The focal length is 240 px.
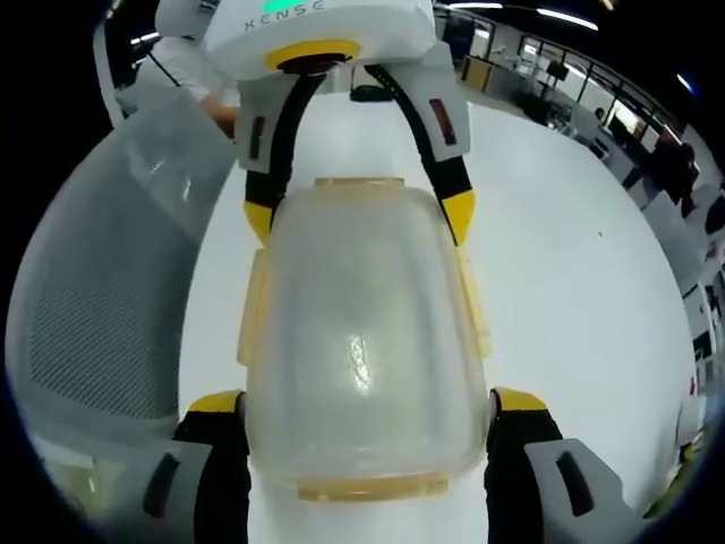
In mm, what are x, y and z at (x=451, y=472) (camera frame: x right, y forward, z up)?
(34, 69, -77)

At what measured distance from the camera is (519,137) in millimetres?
411

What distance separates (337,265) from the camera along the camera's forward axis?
0.12m

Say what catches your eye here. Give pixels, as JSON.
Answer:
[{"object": "chair", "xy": [103, 282]}]

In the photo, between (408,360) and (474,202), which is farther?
(474,202)

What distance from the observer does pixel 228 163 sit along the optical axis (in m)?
0.30

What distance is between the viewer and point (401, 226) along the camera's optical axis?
5.23 inches

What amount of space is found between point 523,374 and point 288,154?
9.51 inches

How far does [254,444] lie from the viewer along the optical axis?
0.07 metres

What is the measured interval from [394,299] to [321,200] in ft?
0.25

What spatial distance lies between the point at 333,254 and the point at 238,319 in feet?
0.38

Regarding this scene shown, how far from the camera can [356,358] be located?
9.8cm

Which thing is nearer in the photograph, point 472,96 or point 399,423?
point 399,423

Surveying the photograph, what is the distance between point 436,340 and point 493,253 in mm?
164

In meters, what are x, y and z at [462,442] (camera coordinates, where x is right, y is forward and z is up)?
(0.039, 0.076, -0.067)

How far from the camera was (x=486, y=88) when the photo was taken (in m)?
2.89

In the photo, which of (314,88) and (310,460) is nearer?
(310,460)

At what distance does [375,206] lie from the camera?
139mm
